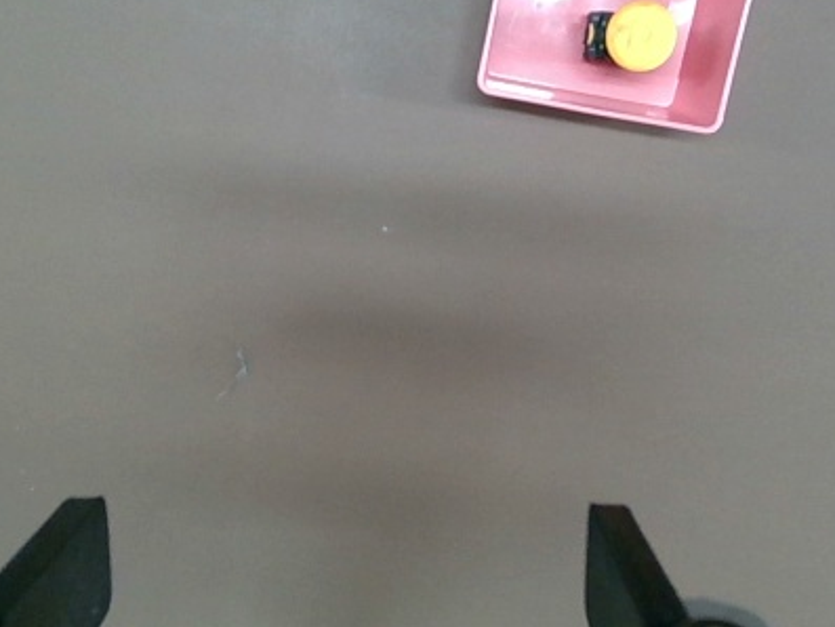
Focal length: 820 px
Horizontally speaking, does the yellow button need to move left or right to be in the middle of the image?
(a) right
(b) left
b

Considering the gripper fingers open to 2.9 inches, is the yellow button too wide to fit between them?
(a) No
(b) Yes
a

